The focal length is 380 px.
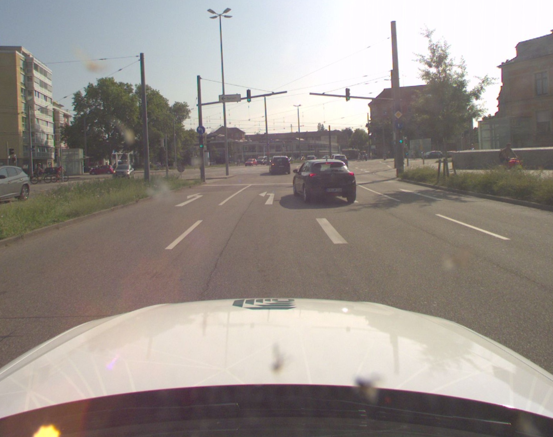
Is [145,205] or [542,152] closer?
[145,205]

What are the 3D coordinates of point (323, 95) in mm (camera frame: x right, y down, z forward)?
(3172, -8481, 25592)

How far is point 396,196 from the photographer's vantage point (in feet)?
47.6

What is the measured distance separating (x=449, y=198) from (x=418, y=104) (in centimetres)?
752

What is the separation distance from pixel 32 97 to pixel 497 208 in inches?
3227

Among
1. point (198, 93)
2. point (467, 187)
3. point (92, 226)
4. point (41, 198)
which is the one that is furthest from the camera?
point (198, 93)

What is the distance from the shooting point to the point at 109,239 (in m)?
7.22

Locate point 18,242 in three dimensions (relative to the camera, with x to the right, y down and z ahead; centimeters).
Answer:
(-493, 44, 710)

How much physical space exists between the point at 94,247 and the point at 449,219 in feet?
25.4

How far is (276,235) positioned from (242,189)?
11.0 metres

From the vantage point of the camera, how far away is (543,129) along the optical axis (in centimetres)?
4503

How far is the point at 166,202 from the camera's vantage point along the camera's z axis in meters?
13.4

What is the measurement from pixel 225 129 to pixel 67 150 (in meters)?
38.4

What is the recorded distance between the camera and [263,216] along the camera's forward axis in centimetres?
993

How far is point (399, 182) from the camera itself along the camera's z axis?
2210cm

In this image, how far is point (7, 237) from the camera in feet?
22.8

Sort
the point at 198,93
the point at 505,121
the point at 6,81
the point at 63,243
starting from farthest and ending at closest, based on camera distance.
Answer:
the point at 6,81 → the point at 505,121 → the point at 198,93 → the point at 63,243

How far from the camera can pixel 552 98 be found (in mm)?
39419

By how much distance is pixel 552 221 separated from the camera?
878 centimetres

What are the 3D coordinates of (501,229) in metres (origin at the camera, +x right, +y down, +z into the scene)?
(4.46, 0.18, 7.92)

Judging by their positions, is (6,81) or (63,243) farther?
(6,81)

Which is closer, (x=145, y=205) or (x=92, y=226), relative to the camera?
(x=92, y=226)

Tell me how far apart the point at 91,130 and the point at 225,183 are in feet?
203
